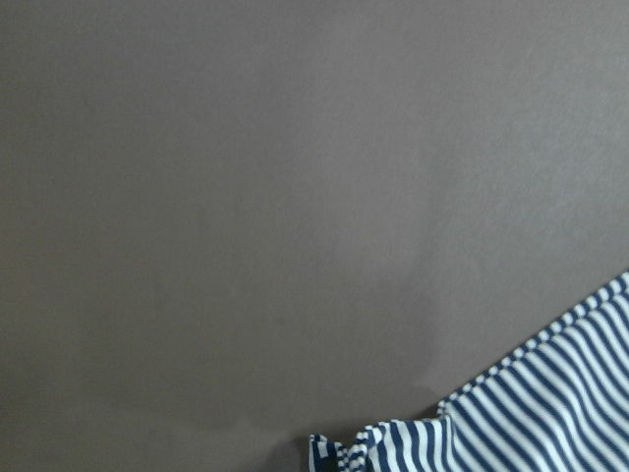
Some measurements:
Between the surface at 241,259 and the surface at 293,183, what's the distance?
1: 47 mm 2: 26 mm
1
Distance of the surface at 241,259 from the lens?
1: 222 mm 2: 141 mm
1
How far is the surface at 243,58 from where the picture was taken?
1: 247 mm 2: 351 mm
1
